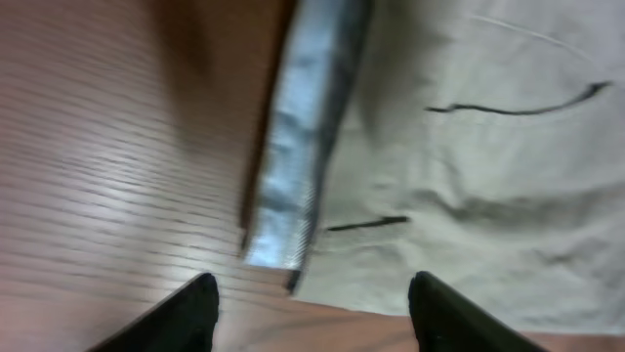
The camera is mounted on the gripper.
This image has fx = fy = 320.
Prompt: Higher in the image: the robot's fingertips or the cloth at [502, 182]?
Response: the cloth at [502, 182]

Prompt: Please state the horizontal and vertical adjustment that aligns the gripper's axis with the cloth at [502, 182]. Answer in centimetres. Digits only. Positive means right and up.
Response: [14.3, -3.8]

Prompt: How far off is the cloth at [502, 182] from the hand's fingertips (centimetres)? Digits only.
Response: 20.6

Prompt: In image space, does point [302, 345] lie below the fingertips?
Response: yes

